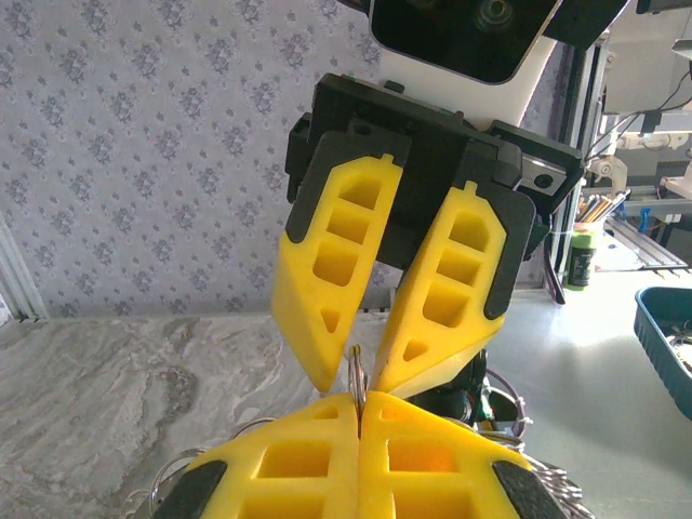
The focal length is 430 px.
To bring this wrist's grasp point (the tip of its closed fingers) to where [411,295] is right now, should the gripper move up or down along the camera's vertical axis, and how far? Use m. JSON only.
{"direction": "up", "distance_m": 0.026}

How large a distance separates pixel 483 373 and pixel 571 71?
47.0cm

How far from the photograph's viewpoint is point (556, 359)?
24.17 inches

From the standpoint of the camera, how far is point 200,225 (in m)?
0.774

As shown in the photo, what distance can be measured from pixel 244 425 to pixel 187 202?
16.19 inches

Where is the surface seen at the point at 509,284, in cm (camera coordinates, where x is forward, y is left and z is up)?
(11.5, -4.3, -0.7)

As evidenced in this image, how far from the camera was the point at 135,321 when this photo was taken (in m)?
0.761

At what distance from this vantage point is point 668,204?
102.7cm

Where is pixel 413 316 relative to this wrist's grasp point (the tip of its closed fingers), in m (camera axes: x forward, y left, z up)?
(0.016, -0.015, 0.021)

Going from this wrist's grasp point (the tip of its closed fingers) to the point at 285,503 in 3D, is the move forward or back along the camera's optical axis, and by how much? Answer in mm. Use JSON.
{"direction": "back", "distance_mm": 34}

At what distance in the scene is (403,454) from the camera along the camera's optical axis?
7.1 centimetres

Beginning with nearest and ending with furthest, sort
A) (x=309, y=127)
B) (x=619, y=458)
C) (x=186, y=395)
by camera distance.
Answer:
(x=309, y=127)
(x=619, y=458)
(x=186, y=395)

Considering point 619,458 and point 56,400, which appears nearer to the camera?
point 619,458

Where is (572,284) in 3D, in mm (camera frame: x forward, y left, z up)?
(758, -398, -44)

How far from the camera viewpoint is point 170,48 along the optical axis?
639 mm

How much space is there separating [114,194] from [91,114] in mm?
137

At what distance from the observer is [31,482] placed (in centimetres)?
48.1

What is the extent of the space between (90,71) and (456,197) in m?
0.745

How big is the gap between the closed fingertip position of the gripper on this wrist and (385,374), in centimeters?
1.4

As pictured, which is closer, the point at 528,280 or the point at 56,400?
the point at 56,400

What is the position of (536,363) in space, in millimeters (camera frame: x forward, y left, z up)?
(607, -267, -149)

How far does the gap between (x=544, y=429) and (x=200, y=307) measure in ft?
2.128

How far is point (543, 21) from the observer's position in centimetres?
10.5

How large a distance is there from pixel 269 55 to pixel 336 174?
23.85 inches

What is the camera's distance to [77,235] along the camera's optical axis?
788mm

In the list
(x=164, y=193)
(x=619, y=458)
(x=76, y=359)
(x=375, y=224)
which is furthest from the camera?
(x=164, y=193)
